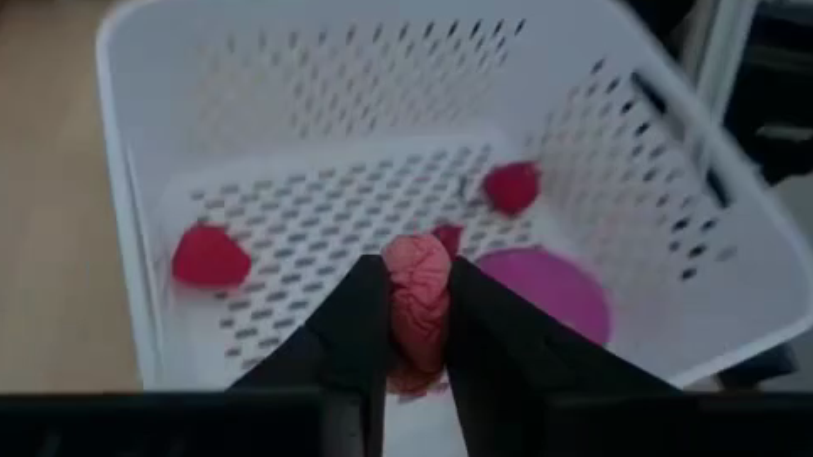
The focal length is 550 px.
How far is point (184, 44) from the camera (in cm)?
18.5
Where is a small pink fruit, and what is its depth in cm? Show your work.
Pixel: (415, 263)
Edges: (416, 235), (426, 392)
Size in pixels = sqrt((426 - 416)^2 + (392 - 235)^2) = 157 px
Actual size: about 2.8 cm
Distance = focal length * actual size / size in pixels = 550 * 2.8 / 157 = 9.8 cm
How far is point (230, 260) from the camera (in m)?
0.205
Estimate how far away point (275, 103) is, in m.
0.222
